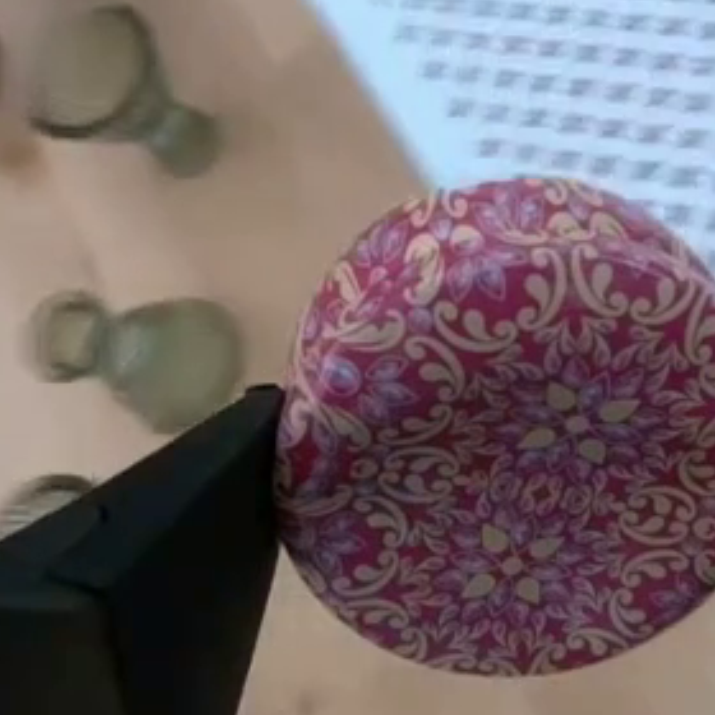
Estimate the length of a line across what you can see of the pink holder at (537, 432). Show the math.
Real span ≈ 5.9 cm
Edge pixels: (516, 671), (551, 182)
Span in pixels = √((551 - 516)² + (671 - 182)²) = 490 px
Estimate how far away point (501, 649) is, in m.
0.100
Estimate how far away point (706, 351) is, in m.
0.087
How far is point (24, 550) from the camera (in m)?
0.063
